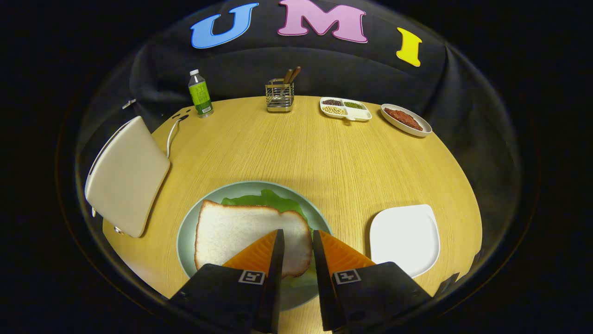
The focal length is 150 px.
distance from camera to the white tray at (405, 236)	17.1 centimetres
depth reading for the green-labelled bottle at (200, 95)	36.1 centimetres
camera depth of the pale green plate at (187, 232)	15.7 centimetres
